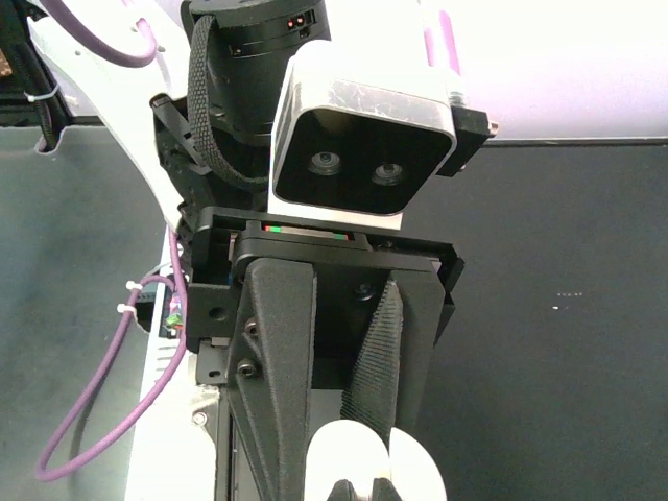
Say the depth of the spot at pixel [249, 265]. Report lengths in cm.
14
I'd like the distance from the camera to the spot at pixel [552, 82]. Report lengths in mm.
662
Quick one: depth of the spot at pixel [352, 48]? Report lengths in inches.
5
